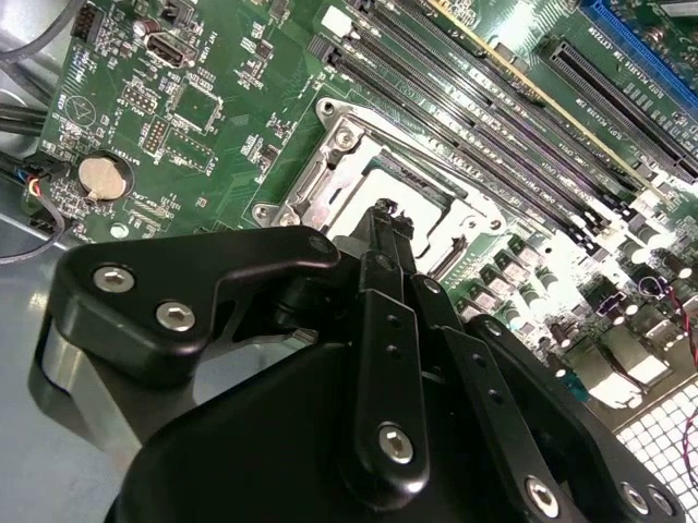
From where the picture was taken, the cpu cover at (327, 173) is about 18.5 centimetres away.
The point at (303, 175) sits 18.8 centimetres from the camera.
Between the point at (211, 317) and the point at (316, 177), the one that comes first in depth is the point at (211, 317).
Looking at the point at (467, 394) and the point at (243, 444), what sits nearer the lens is the point at (243, 444).
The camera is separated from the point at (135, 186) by 19.4 centimetres.
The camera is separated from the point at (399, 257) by 13.5 centimetres.
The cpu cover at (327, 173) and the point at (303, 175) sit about 1.1 centimetres from each other.
